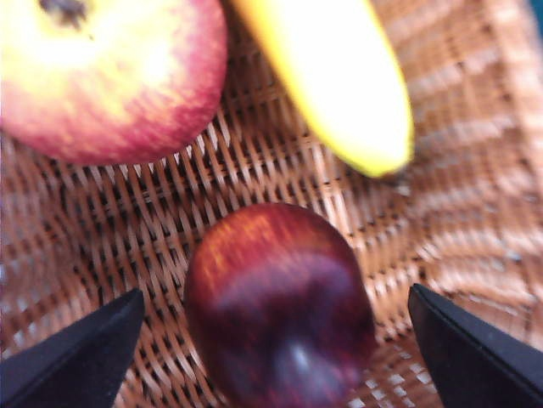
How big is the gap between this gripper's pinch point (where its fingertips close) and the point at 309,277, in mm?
22

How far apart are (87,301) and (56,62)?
9.7 centimetres

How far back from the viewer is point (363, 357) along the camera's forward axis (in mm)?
111

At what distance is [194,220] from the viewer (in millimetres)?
160

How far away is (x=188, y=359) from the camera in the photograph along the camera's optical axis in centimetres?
16.4

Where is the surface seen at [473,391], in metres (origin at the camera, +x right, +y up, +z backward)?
(0.045, -0.043, -0.089)

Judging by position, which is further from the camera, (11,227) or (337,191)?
(337,191)

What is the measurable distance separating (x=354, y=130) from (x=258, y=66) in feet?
0.186

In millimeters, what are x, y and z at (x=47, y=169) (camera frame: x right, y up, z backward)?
(-87, 13, -147)

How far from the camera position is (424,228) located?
161 millimetres

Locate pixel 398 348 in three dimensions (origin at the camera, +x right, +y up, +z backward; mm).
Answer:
(52, -62, -166)

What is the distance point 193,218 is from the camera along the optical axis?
16.0 cm

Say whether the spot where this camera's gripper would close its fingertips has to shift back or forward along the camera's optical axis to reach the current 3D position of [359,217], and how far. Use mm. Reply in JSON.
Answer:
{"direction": "forward", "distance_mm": 44}

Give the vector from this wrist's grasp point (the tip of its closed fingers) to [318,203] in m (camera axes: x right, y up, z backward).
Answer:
(0.017, 0.030, -0.042)

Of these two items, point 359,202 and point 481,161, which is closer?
point 481,161

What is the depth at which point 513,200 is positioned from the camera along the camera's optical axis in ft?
0.410

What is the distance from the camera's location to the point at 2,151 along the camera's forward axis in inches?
5.32

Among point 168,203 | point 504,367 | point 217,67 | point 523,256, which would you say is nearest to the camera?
point 504,367

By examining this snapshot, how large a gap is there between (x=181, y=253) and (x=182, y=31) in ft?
0.301

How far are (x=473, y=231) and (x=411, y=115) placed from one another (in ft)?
0.161

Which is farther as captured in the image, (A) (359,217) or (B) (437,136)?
(A) (359,217)

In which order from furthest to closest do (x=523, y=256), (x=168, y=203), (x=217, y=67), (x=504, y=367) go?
(x=168, y=203), (x=523, y=256), (x=217, y=67), (x=504, y=367)

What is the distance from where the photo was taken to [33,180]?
142 mm

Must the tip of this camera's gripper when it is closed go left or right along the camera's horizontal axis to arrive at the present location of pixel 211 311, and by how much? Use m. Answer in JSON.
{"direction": "left", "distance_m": 0.019}

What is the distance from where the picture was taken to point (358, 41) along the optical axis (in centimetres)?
11.9

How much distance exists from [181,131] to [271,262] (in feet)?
0.147
